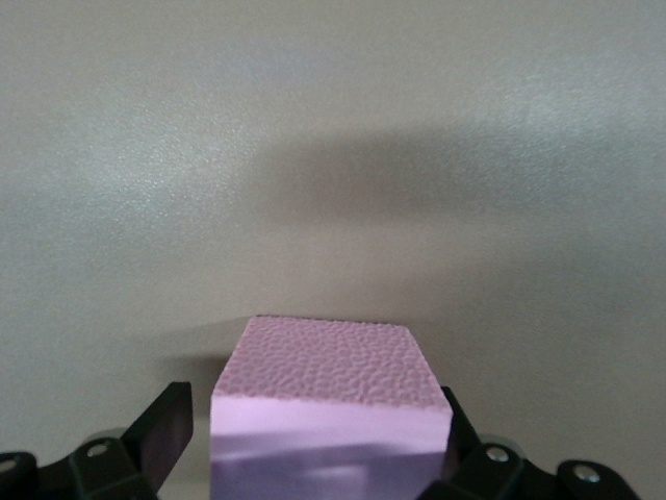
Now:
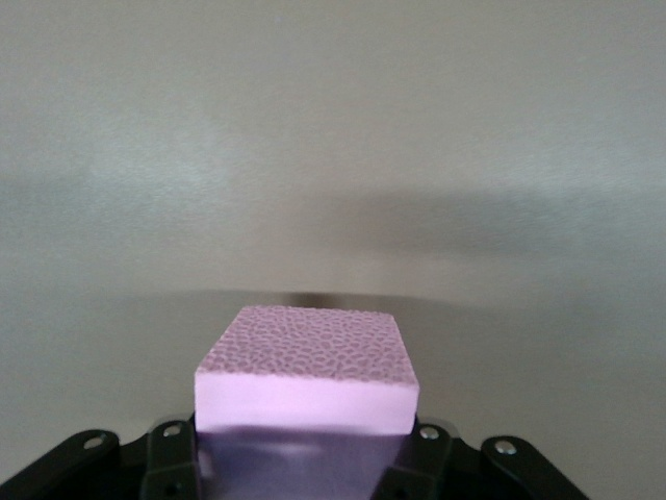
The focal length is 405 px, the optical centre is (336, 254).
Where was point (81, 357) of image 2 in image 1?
[106, 366]
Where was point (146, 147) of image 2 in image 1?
[143, 70]
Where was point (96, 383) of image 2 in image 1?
[130, 396]
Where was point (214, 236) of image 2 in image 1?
[254, 181]
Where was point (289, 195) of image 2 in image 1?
[348, 108]
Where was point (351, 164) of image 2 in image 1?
[426, 51]
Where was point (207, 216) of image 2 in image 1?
[241, 154]
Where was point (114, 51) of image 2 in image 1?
out of view
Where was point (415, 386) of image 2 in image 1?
moved
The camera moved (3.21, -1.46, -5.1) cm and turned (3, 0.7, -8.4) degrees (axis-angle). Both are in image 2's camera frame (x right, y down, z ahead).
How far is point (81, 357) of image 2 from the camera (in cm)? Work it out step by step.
Same point in image 1: (106, 366)
Lens distortion: small
With the camera's turn undone = (106, 366) rotated by (-3, -0.7, 8.4) degrees = (80, 354)
Shift in y = 354 - 357 = -3 px, too small to triangulate
Depth ≈ 20.7 cm
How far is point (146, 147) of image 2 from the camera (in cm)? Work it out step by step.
Same point in image 1: (143, 70)
Lens distortion: small
With the camera's turn undone = (143, 70) rotated by (-3, -0.7, 8.4) degrees = (169, 68)
Shift in y = 68 - 147 = -79 px
Pixels from centre = 68 - 254 = -186 px
Depth = (focal length · move down - pixels from centre · move ahead) / shift = (405 · (-1.46) - (-186) · (-5.1)) / (-79) = (-591.3 - 948.6) / (-79) = -1539.9 / (-79) = 19.5 cm
